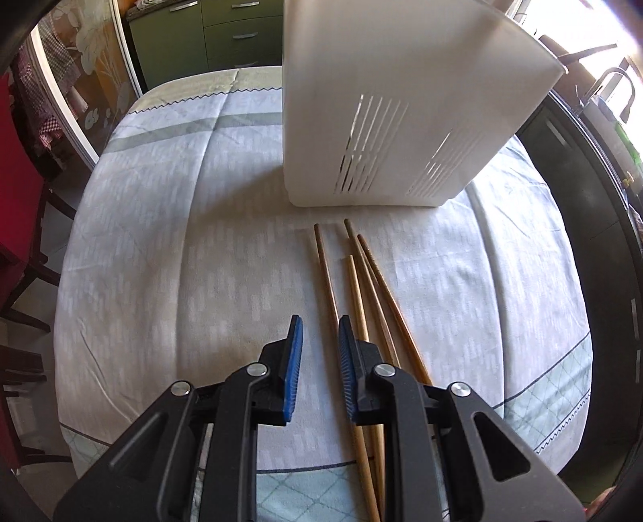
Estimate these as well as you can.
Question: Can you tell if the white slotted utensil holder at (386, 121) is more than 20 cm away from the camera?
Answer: Nope.

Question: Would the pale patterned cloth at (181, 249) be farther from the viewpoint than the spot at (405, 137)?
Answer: Yep.

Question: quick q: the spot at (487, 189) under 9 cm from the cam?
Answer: Nope.

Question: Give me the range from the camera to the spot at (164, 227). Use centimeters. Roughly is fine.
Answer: The spot at (164, 227) sits about 16 cm away.

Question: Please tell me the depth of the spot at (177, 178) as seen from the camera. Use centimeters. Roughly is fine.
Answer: 17 cm or so.

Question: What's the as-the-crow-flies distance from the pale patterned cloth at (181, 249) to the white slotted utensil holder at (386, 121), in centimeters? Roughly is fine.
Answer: Estimated: 15 cm.

